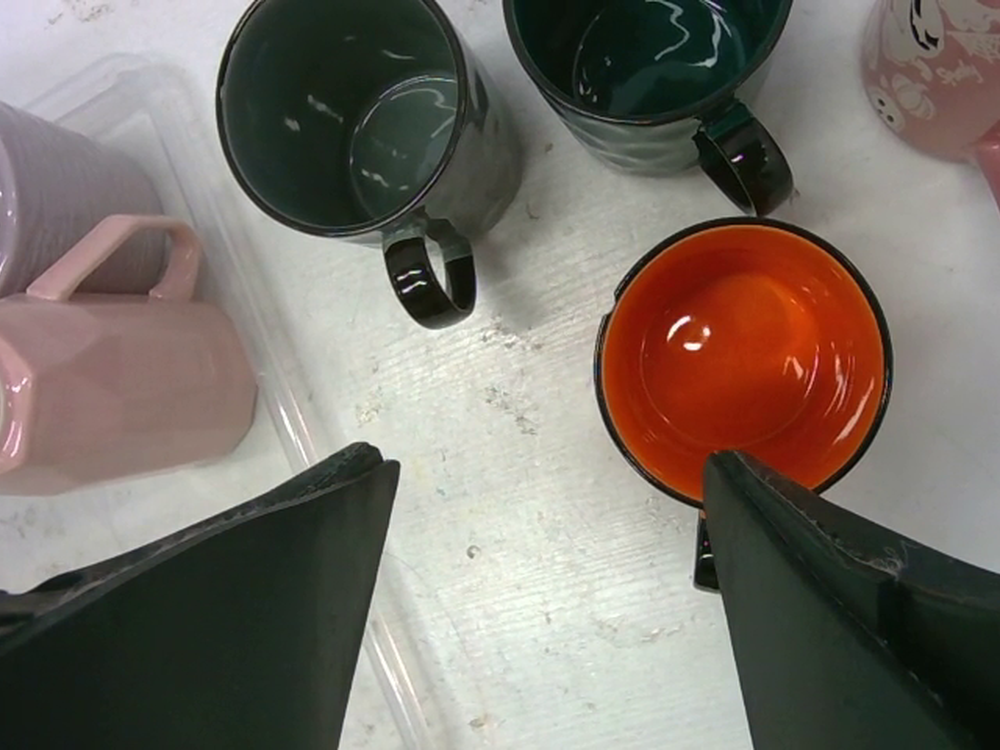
To set a cup down as far from the pink mug at (974, 63) as possible, which side of the image should it go on, right or left?
Left.
If the pink mug at (974, 63) were spun around to face directly away from the black mug at (371, 147), which side of the picture would it be facing, right or left?
Right.
With focus locked on the black mug at (371, 147), does the pink mug at (974, 63) sit in front of the focus or behind the focus?
In front of the focus.
